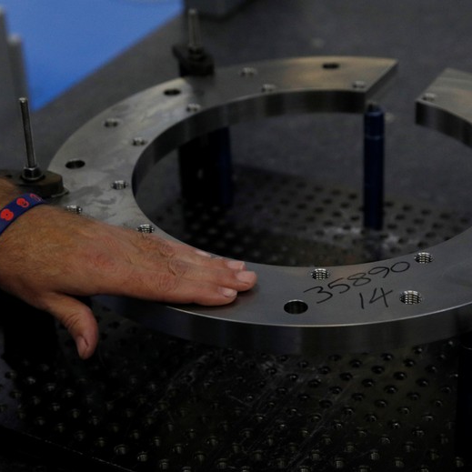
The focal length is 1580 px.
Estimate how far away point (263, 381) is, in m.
1.23
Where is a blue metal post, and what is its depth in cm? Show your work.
Pixel: (374, 166)
Edges: (373, 228), (375, 104)
Apparent size = √((375 - 373)² + (228 - 104)²) = 124 px
Physical size ≈ 11.1 cm
Depth = focal length · physical size / apparent size = 1580 · 11.1 / 124 = 141.4 cm
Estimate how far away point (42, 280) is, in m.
1.08
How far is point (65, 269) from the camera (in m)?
1.07
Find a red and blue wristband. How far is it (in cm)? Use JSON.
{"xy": [3, 223], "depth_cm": 110.5}
